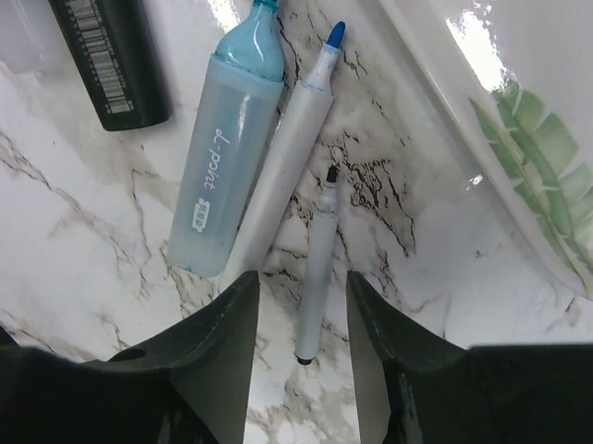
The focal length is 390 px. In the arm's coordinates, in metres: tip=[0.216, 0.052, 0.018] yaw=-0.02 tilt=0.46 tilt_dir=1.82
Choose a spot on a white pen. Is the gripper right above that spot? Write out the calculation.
White pen: pixel (326, 216)
Where the gripper would land: (304, 275)
Offset right in the image ≈ 0.009 m
Offset up in the image ≈ 0.026 m
Image right, in the arm's axes = (cos(yaw), sin(yaw)) = (cos(-0.02), sin(-0.02)) = (1.000, -0.020)
Image up, in the arm's axes = (-sin(yaw), cos(yaw)) = (0.020, 1.000)
Move = offset right * image right + offset up * image up = 0.009 * (1.000, -0.020) + 0.026 * (0.020, 1.000) = (0.010, 0.026) m
Goal = tip + move = (0.216, 0.052) + (0.010, 0.026) = (0.226, 0.078) m
Length of the move = sqrt(0.010^2 + 0.026^2) = 0.028 m
Lined up (within 0.02 m)? 0.028 >= 0.02, so no
